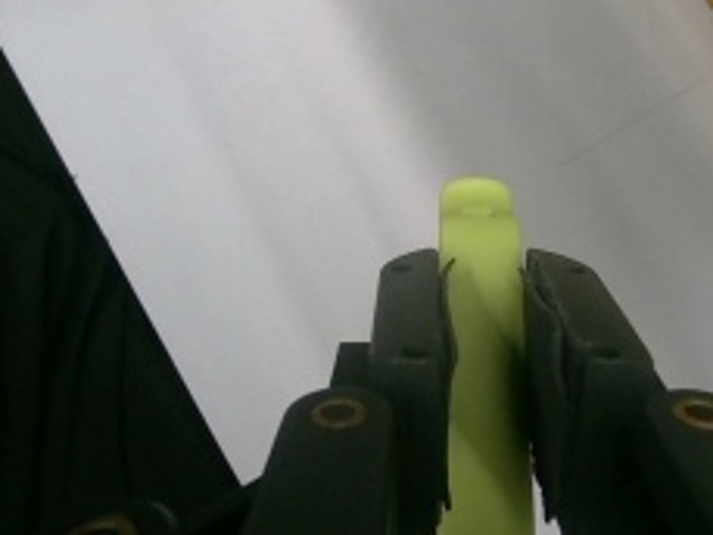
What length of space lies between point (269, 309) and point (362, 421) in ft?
0.890

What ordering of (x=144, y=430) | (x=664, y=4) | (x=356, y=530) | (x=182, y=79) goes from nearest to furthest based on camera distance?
(x=356, y=530), (x=664, y=4), (x=182, y=79), (x=144, y=430)

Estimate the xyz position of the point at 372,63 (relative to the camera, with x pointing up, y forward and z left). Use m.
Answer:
(0.102, 0.343, -0.009)

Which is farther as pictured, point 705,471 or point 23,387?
point 23,387

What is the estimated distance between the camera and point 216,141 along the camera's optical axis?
0.352m

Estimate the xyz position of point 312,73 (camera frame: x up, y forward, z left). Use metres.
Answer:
(0.098, 0.348, 0.021)

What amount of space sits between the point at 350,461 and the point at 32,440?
39.2cm

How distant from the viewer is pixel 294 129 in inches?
13.63

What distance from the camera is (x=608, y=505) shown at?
76 mm

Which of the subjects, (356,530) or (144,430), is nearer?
(356,530)

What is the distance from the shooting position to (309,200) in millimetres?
341

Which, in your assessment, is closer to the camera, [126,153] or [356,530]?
[356,530]

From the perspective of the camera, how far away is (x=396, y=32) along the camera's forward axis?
343 millimetres

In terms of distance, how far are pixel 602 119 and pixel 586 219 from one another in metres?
0.050

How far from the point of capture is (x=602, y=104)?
1.060 feet

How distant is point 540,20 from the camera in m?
0.332

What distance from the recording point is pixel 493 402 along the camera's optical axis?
0.092 metres

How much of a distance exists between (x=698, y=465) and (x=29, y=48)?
39.3 centimetres

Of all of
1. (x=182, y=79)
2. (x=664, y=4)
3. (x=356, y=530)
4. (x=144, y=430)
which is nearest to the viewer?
(x=356, y=530)

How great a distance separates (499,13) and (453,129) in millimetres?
63

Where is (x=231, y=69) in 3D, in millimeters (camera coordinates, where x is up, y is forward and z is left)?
(100, 354, 62)

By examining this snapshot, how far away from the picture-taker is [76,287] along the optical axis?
0.426 metres

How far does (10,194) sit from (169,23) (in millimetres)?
153
